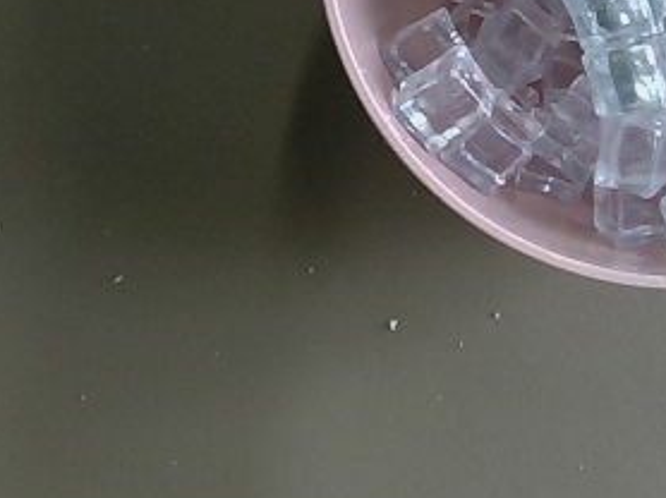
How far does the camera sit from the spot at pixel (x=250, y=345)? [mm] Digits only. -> 401
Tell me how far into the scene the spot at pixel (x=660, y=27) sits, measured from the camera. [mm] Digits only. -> 307
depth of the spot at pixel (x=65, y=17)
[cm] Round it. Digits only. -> 40
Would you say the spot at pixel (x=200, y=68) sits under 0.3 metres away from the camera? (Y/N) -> N.
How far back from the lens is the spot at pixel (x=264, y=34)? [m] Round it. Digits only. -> 0.40
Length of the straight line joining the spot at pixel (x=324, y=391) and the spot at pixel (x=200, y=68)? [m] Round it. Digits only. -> 0.12
